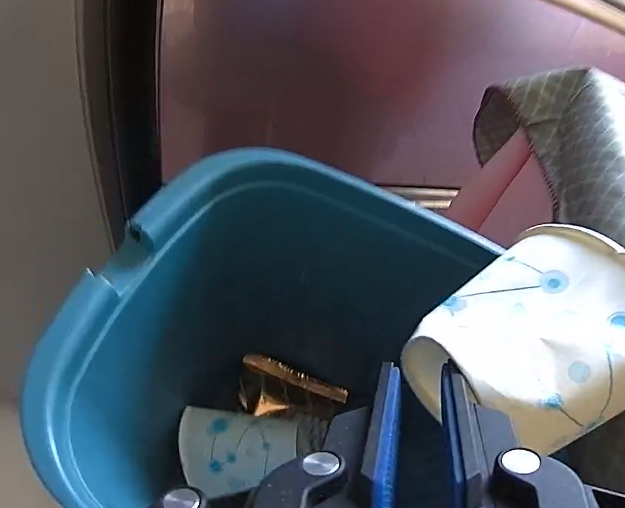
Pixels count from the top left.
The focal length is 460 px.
paper cup pixel: (237, 448)
the spot at (437, 105) depth from viewpoint: 49.4 cm
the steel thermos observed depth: No steel thermos in view
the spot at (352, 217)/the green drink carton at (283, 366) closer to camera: Not found
